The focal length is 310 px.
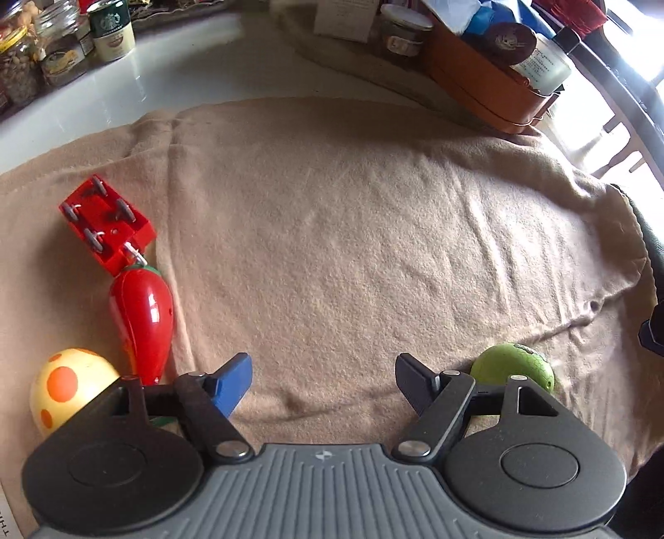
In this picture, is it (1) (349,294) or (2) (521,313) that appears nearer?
(1) (349,294)

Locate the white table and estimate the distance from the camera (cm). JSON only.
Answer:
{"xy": [208, 71], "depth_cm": 26.5}

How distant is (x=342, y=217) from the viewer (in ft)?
0.737

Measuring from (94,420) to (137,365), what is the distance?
9.2cm

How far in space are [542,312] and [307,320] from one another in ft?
0.705

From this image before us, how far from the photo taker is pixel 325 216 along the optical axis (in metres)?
0.223

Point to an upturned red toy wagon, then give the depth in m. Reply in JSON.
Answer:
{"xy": [104, 224], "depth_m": 0.153}

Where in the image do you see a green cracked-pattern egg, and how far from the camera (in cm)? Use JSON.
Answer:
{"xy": [515, 367], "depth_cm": 15.7}

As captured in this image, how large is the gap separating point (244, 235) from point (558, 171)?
1.158 ft

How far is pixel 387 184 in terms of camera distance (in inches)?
9.56

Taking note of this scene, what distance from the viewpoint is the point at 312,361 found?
0.621ft

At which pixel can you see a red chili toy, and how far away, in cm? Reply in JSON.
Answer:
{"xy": [143, 315], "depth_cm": 14.8}

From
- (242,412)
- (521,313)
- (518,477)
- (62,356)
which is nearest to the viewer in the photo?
(518,477)

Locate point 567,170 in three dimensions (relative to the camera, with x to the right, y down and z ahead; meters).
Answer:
(0.308, -0.149, 0.280)

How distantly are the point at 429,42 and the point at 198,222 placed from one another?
30.0 centimetres

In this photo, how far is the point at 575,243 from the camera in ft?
0.907

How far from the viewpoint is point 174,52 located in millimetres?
272

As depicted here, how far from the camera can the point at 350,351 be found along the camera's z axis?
0.641 ft

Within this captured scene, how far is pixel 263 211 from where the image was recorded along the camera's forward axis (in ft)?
0.707

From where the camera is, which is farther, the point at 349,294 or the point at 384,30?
the point at 384,30

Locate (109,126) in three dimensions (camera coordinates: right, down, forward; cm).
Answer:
(-21.7, -16.3, 22.3)
